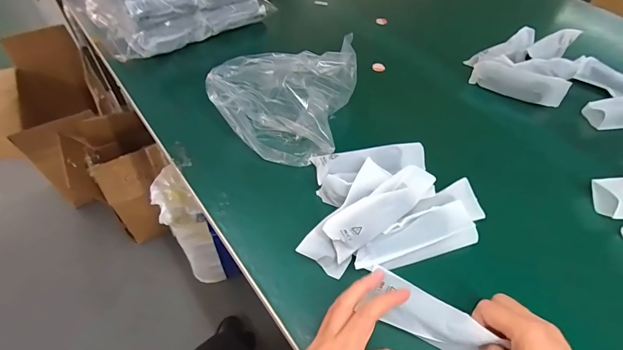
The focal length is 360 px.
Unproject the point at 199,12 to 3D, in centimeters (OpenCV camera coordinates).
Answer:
(-20.5, -29.7, 65.8)

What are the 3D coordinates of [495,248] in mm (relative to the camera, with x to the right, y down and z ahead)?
(340, 136, 655)

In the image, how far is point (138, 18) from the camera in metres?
0.591

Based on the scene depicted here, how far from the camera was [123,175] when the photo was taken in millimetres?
1045

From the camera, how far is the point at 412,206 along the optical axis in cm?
43.0

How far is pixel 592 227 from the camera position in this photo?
489 mm

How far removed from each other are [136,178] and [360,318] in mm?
955

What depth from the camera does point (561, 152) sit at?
0.621m

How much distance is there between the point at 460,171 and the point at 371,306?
1.572 ft

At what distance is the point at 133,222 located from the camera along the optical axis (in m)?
1.168

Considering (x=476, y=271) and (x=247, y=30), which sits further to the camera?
(x=247, y=30)

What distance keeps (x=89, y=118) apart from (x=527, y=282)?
4.046ft

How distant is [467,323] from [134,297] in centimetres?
127.4

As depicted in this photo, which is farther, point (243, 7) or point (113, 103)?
point (113, 103)

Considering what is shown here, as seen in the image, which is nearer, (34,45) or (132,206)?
(132,206)

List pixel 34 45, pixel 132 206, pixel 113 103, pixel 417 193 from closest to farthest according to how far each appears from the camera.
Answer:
pixel 417 193
pixel 132 206
pixel 34 45
pixel 113 103

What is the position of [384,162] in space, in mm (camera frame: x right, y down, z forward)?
(101, -17, 492)

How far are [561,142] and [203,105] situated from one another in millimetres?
621

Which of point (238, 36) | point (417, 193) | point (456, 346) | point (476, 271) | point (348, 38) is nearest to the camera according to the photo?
point (456, 346)

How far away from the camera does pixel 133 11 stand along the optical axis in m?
0.581

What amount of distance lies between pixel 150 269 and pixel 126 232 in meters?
0.191

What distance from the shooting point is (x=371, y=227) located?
41.1 cm

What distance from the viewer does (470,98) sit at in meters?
0.689
